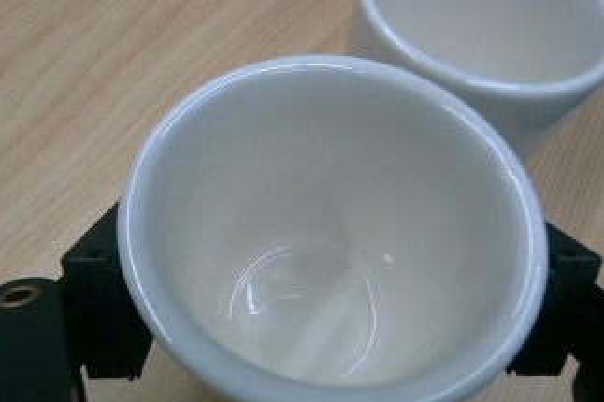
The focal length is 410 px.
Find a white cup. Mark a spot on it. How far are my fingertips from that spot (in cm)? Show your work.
Where the fingertips would meet: at (302, 207), depth ≈ 10.8 cm
White cup: at (331, 230), depth ≈ 12.1 cm
Forward = object depth - fingertip depth = 12.1 - 10.8 = 1.3 cm
Right of the fingertips ≈ 0.9 cm
Down from the fingertips ≈ 0.6 cm
Total distance = √(forward² + right² + down²) = √(1.3² + 0.9² + 0.6²) = 1.7 cm
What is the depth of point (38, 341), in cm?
6.1
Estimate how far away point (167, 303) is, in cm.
6.8
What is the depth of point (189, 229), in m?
0.096
